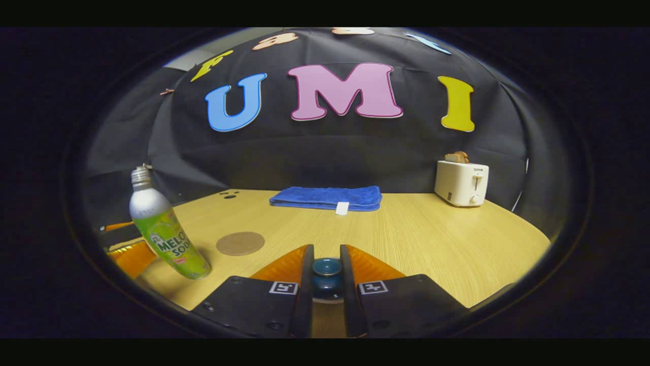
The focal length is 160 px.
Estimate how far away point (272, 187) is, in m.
0.61
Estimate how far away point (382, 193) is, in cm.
55.0
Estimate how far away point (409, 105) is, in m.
0.36
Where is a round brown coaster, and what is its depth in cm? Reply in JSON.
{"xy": [240, 242], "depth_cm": 24.8}
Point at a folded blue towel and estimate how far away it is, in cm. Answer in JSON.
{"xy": [327, 197], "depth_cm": 48.2}
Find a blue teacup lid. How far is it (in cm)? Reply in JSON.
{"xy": [326, 267], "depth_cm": 10.7}
